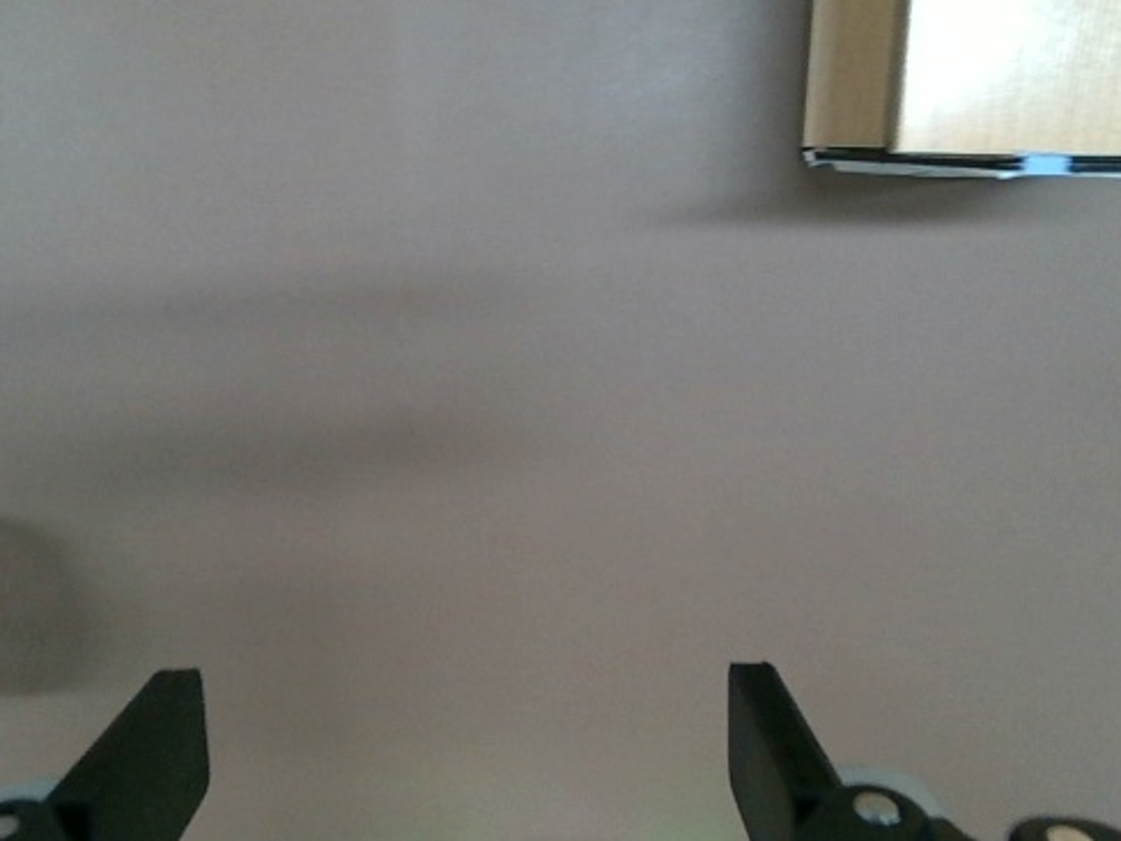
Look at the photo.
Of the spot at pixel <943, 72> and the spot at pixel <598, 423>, the spot at pixel <943, 72> is higher.
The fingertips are 43.4cm off the table.
